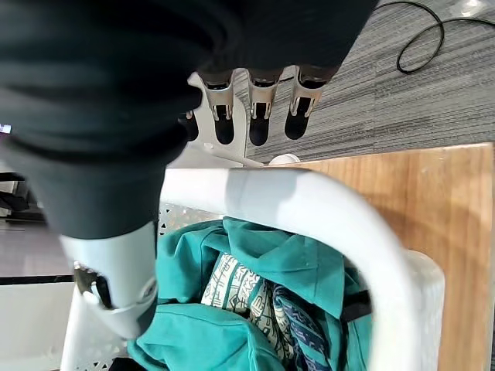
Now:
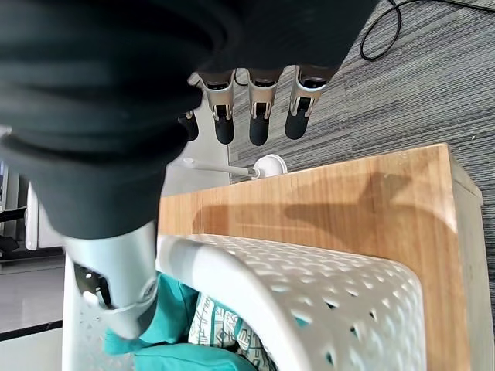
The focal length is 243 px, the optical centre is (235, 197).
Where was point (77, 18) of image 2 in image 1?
on the gripper
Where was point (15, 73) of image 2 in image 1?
on the gripper
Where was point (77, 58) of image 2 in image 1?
on the gripper
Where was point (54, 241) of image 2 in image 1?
hidden
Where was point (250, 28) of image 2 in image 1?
on the gripper
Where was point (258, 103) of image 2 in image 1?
on the gripper
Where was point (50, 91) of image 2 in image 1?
on the gripper
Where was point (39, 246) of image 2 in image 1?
hidden
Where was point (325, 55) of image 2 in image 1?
on the gripper
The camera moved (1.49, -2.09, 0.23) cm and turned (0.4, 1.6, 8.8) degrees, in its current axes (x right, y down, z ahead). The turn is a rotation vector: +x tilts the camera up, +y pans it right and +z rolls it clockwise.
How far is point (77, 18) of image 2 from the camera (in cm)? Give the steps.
Same point in image 1: it moves with the camera, so can't triangulate
Depth by eye ~ 3.6 cm
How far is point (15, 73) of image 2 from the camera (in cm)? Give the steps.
Same point in image 1: it moves with the camera, so can't triangulate
Depth by eye ~ 3.9 cm
